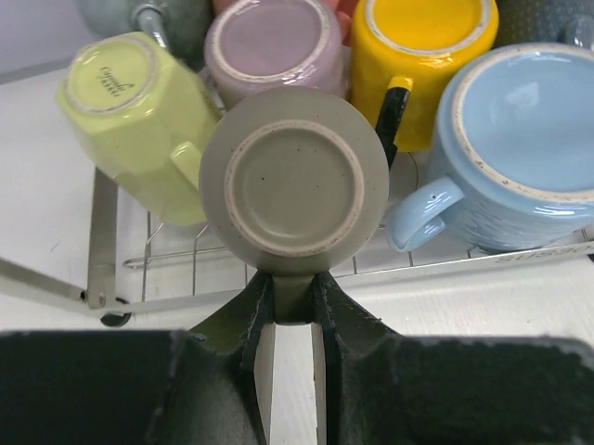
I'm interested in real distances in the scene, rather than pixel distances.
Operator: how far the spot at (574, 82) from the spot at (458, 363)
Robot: 209 millimeters
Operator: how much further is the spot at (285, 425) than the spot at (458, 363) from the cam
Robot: 220 millimeters
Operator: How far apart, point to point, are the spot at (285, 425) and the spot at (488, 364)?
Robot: 255 millimeters
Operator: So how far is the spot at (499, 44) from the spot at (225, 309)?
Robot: 247 millimeters
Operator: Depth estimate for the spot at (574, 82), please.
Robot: 179 millimeters
